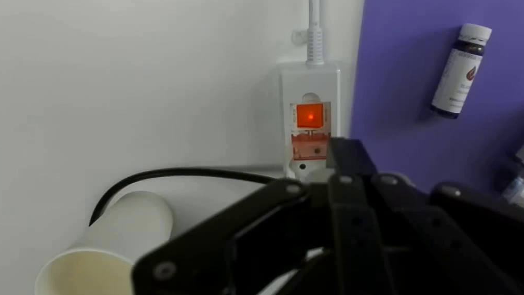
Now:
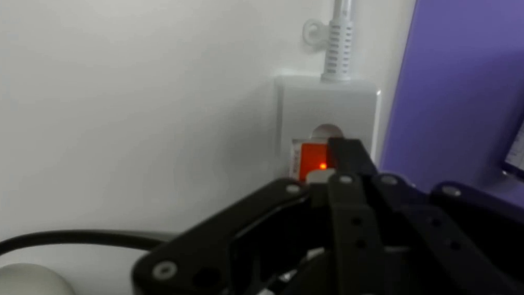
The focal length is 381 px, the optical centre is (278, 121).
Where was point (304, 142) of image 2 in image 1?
[298, 104]
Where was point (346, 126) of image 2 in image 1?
[321, 94]
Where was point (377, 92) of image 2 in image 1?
[338, 70]
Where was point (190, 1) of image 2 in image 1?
[220, 23]
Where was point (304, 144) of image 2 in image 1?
[297, 105]
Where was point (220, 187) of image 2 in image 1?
[251, 136]
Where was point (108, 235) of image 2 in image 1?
[186, 171]
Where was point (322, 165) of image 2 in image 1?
[310, 117]
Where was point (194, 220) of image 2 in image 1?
[237, 158]
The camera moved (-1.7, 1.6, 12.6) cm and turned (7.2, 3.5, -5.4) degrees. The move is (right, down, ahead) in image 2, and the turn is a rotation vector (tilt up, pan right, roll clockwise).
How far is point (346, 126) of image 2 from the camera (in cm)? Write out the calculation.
In image 1: (321, 94)
Lens distortion: small
With the camera's turn undone = (321, 94) rotated by (-7.2, -3.5, 5.4) degrees = (298, 145)
Parallax in x = 298 - 346 = -48 px
Pixels from centre = 298 - 278 = 20 px
Depth = (focal length · move right - pixels from centre · move ahead) / parallax = (381 · (-1.7) - 20 · 12.6) / (-48) = (-647.7 - 252) / (-48) = -899.7 / (-48) = 18.7 cm
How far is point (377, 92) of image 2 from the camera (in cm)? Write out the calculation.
In image 1: (338, 70)
Lens distortion: small
With the camera's turn undone = (338, 70) rotated by (-7.2, -3.5, 5.4) degrees = (316, 123)
Parallax in x = 316 - 377 = -61 px
Pixels from centre = 316 - 278 = 38 px
Depth = (focal length · move right - pixels from centre · move ahead) / parallax = (381 · (-1.7) - 38 · 12.6) / (-61) = (-647.7 - 478.8) / (-61) = -1126.5 / (-61) = 18.5 cm
